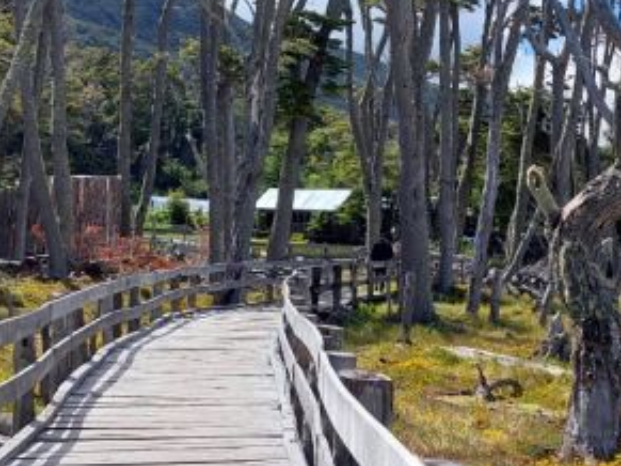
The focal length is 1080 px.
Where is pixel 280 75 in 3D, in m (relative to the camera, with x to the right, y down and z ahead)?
(-0.81, -4.39, 30.34)

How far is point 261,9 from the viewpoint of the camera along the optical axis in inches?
1078

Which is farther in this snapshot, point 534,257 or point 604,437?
point 534,257

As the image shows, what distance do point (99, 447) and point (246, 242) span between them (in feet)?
65.5

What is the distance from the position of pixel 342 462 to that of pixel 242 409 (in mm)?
5245

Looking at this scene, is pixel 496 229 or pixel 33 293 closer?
pixel 33 293

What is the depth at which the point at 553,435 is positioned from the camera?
11.6m

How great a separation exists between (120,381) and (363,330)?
35.4 feet

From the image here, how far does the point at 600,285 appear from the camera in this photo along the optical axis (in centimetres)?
1052

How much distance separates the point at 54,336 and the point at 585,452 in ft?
17.2

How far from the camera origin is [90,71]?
222 ft

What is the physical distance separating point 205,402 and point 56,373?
1.53 meters

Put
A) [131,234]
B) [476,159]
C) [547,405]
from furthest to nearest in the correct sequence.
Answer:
1. [476,159]
2. [131,234]
3. [547,405]

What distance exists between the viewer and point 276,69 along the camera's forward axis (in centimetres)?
2583

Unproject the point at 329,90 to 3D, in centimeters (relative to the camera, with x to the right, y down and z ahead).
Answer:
(58, -407, 3103)

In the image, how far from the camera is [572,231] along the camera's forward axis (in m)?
11.0

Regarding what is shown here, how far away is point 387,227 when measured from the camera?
178 ft

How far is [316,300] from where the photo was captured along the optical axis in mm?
22055

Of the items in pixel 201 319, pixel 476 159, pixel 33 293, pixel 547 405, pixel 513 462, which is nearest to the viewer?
pixel 513 462

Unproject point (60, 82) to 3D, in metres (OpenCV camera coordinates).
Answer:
(-7.36, -4.45, 32.44)

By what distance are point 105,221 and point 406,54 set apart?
17473 millimetres

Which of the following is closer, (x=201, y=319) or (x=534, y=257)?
(x=201, y=319)

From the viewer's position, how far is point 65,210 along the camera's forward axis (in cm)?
3089
